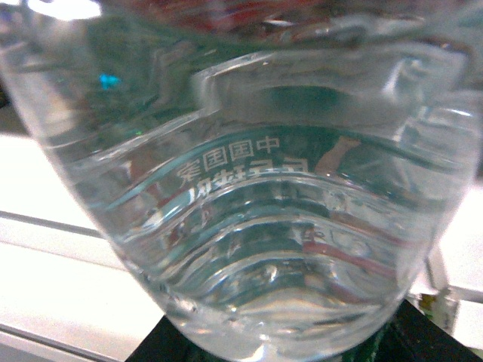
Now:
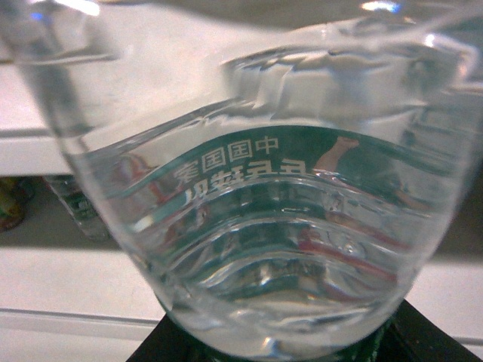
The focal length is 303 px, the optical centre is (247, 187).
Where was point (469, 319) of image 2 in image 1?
out of view
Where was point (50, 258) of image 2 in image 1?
[32, 150]
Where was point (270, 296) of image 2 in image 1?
moved
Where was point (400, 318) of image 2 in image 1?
on the gripper
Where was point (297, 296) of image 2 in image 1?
moved
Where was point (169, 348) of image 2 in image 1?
on the gripper
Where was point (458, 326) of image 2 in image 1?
out of view
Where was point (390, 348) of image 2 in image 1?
on the gripper
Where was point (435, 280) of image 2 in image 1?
out of view
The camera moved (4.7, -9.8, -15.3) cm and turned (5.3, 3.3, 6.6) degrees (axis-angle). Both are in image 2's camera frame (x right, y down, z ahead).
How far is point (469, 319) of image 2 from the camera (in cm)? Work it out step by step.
Match in image 1: out of view, so can't triangulate
Depth ≈ 34.3 cm
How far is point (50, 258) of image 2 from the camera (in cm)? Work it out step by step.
Match in image 1: (32, 150)
Lens distortion: small
With the camera's turn undone = (32, 150) rotated by (-5.3, -3.3, -6.6) degrees = (4, 204)
Parallax in y = 204 − 258 = -54 px
Pixels from centre = 204 − 187 = 17 px
Depth = (focal length × move down − pixels from centre × move ahead) / parallax = (303 × (-9.8) − 17 × (-15.3)) / (-54) = (-2969.4 − (-260.1)) / (-54) = -2709.3 / (-54) = 50.2 cm
